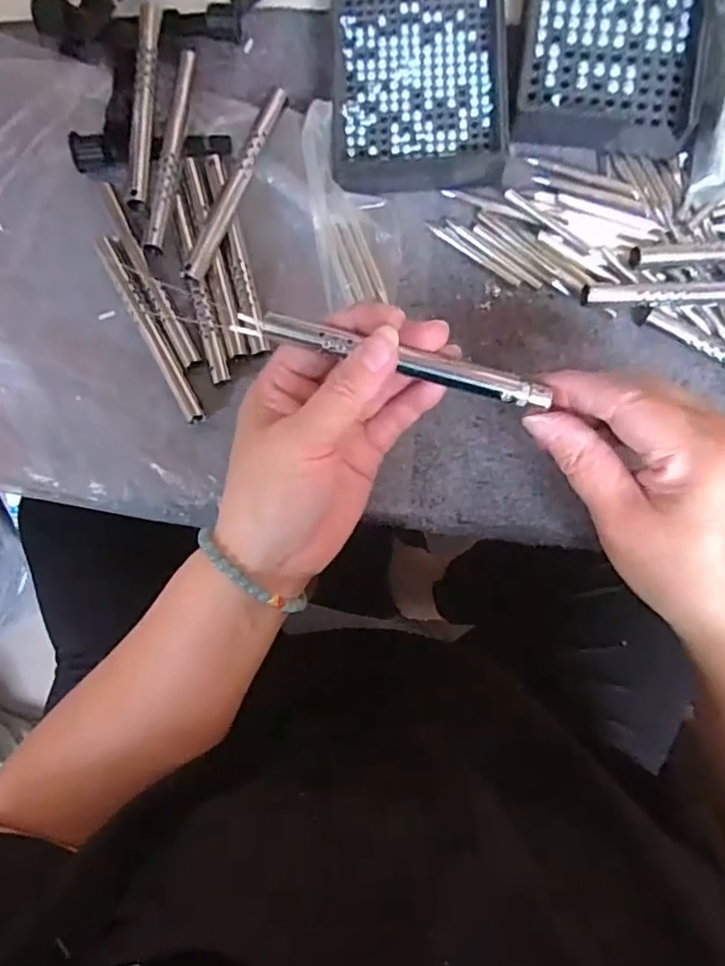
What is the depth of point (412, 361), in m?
0.25
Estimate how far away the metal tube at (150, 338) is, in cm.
32.2
